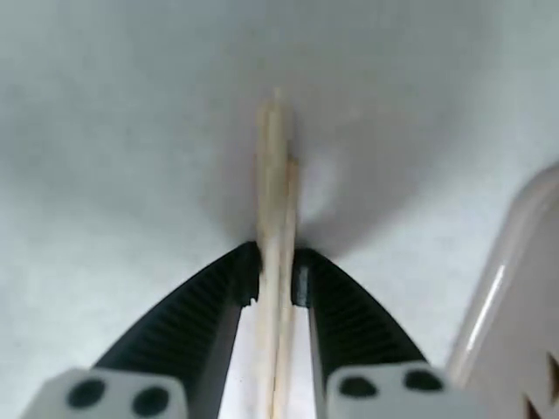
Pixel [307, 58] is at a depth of 11.0 centimetres.
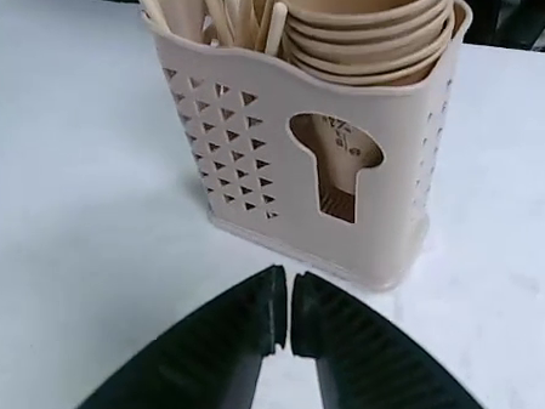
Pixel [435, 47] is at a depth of 21.9 centimetres.
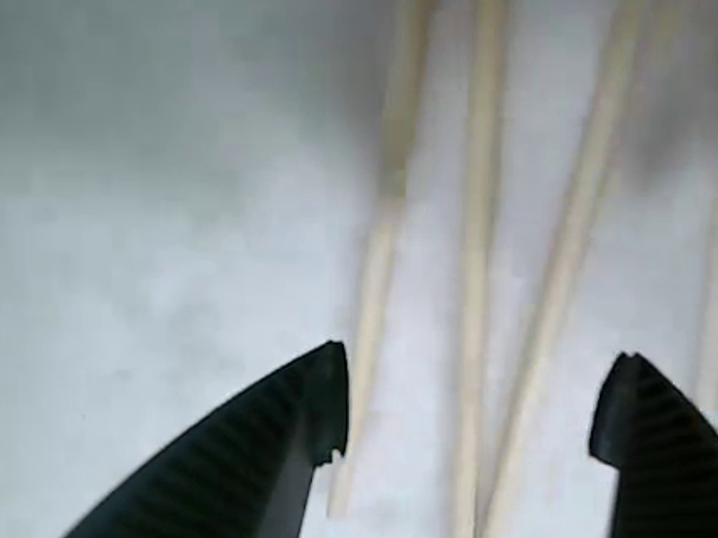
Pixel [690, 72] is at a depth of 13.7 centimetres.
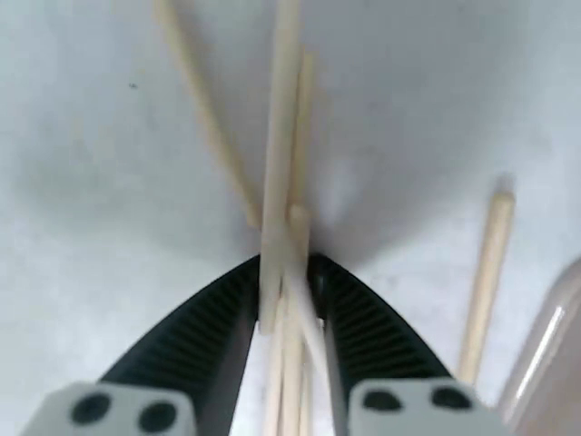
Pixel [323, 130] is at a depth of 11.4 centimetres.
